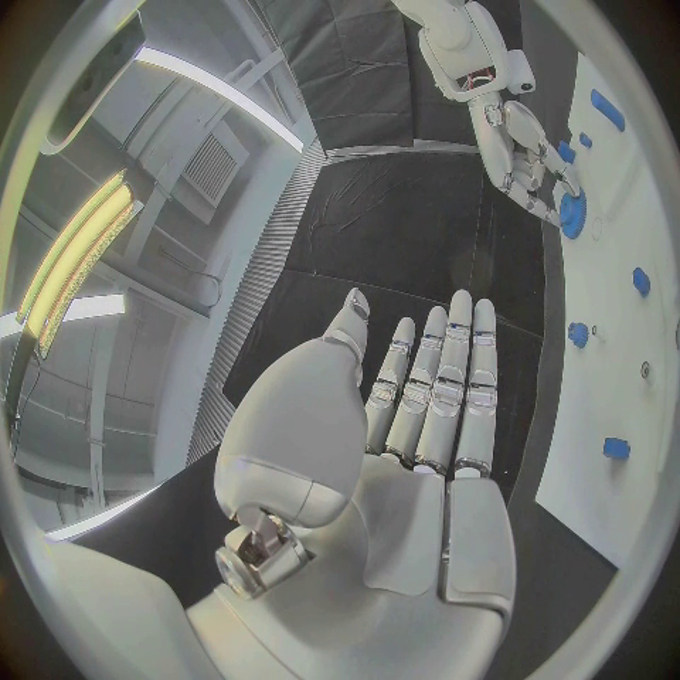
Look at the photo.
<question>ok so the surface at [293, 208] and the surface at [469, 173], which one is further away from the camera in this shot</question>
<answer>The surface at [293, 208].</answer>
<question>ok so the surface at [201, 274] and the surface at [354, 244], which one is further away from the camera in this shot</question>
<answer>The surface at [201, 274].</answer>
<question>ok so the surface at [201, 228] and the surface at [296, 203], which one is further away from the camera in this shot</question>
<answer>The surface at [201, 228].</answer>
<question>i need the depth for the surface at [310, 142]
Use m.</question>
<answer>1.46 m.</answer>
